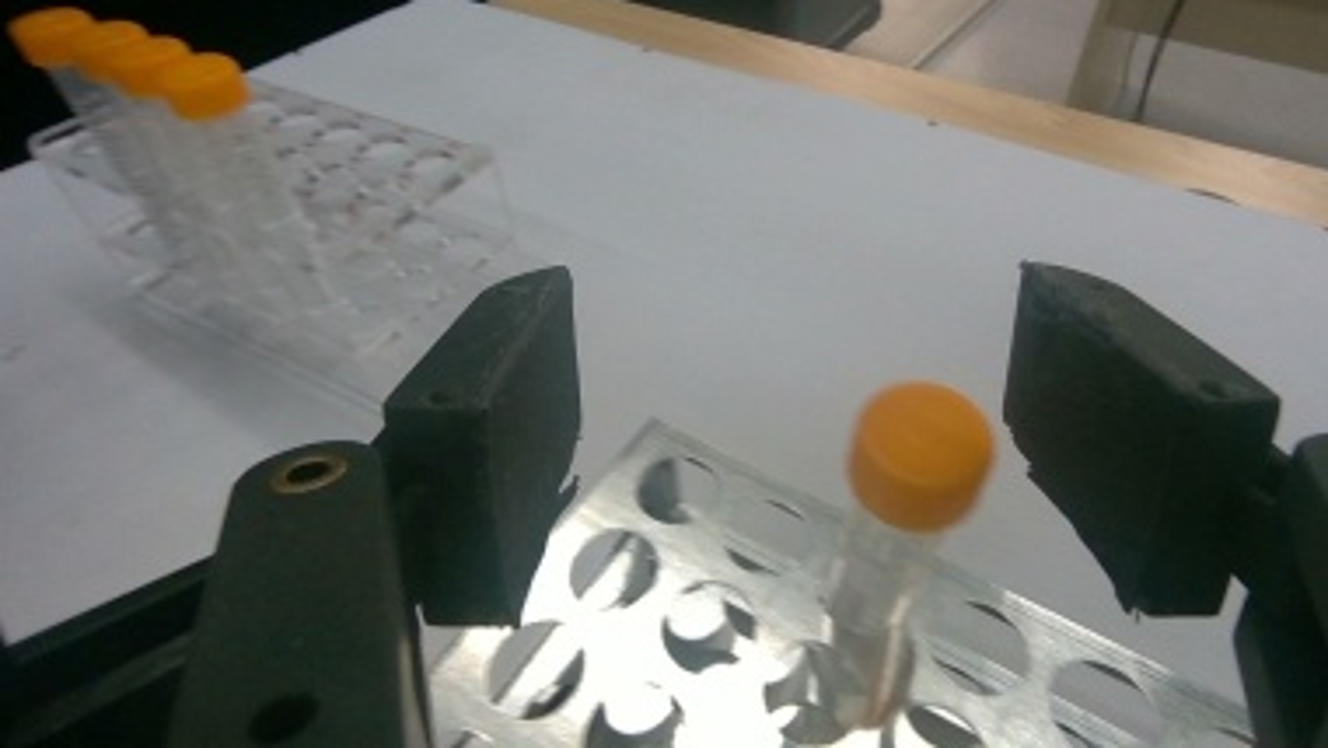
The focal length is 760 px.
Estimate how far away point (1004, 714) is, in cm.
13.6
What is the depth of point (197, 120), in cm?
21.9
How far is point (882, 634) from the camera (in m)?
0.14
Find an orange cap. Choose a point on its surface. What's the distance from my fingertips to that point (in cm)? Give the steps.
Where the fingertips would meet: at (800, 372), depth ≈ 11.2 cm
Orange cap: at (924, 438), depth ≈ 11.2 cm
Ahead = object depth − fingertip depth = 11.2 − 11.2 = 0.0 cm
Right of the fingertips ≈ 1.8 cm
Down from the fingertips ≈ 1.0 cm
Straight-line distance = √(ahead² + right² + down²) = √(0.0² + 1.8² + 1.0²) = 2.1 cm
